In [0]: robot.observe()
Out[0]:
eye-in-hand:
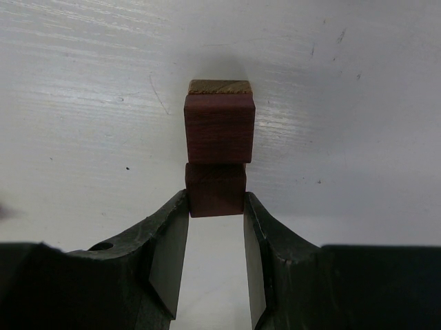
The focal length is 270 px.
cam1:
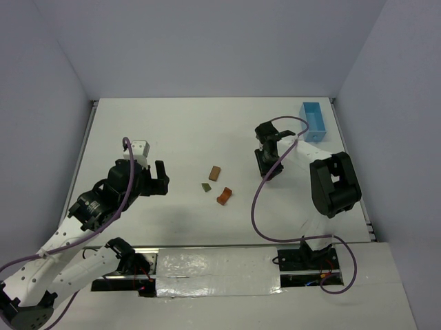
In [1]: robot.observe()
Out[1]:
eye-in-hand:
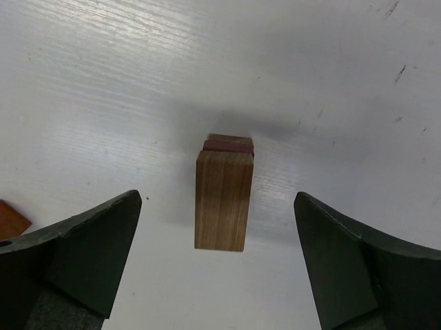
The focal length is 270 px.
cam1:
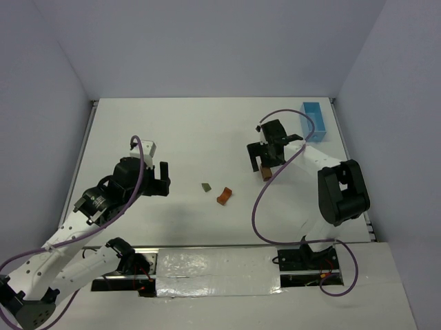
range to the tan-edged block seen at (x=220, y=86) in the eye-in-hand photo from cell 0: 127 millimetres.
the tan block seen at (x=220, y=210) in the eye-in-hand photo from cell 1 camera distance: 151 millimetres.
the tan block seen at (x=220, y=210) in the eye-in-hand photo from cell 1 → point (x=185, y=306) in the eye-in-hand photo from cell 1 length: 147 millimetres.
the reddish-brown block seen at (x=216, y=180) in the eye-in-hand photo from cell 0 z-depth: 132 millimetres.
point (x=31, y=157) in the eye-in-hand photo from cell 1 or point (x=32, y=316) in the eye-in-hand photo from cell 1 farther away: Point (x=31, y=157) in the eye-in-hand photo from cell 1.
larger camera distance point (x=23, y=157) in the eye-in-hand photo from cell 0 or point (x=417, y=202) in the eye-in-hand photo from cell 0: Point (x=417, y=202) in the eye-in-hand photo from cell 0.
